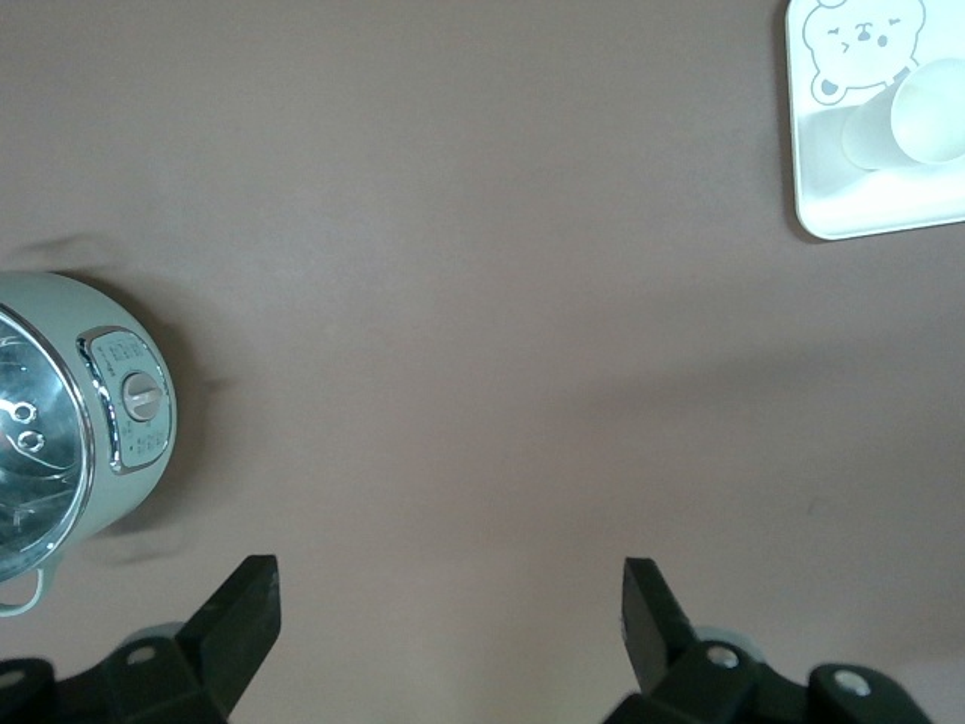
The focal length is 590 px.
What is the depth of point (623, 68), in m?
0.509
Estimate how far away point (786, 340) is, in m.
0.544
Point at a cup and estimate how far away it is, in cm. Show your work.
Pixel: (912, 124)
Endpoints: (901, 80), (909, 165)
Apparent span = √((909 − 901)² + (165 − 80)²) = 85 px
Actual span ≈ 6.5 cm
Depth = focal length × actual span ÷ apparent span = 590 × 6.5 ÷ 85 = 45.1 cm
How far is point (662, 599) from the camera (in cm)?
12.5
